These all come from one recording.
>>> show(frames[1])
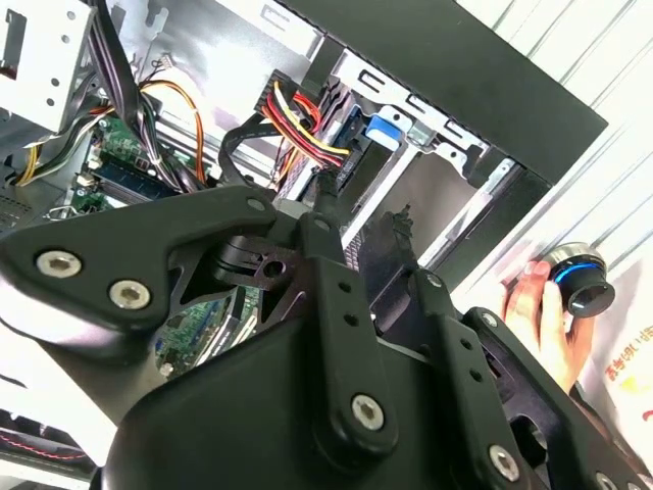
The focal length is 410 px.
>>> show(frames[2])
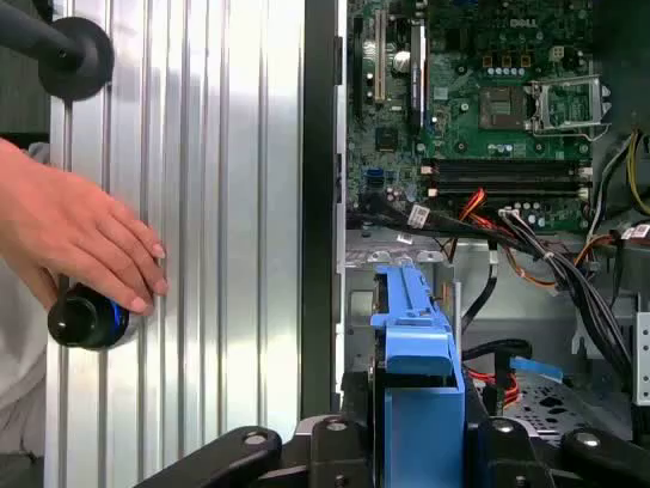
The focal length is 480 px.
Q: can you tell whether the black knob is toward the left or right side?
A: left
